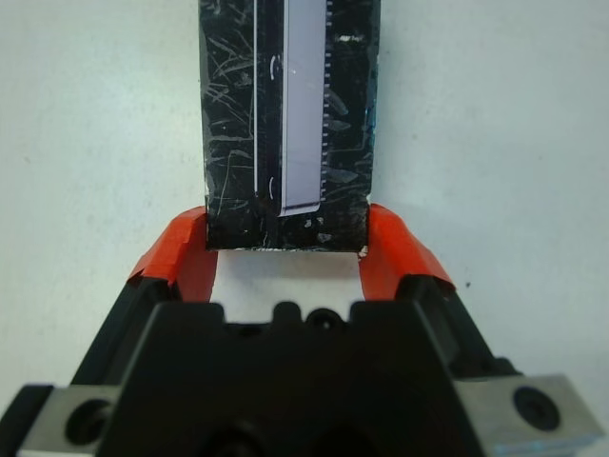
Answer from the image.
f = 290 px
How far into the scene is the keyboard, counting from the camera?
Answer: No keyboard in this image.
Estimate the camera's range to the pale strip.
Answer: 96 millimetres.
